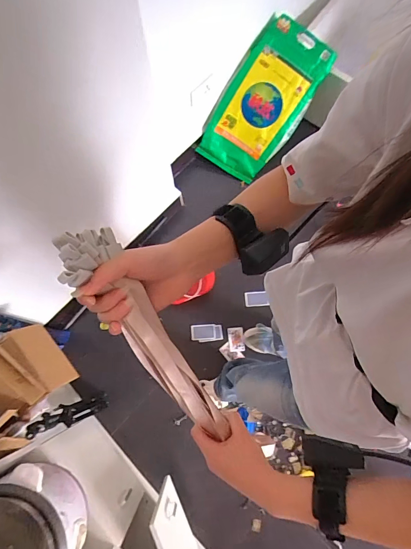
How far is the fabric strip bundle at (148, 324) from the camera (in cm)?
37.4
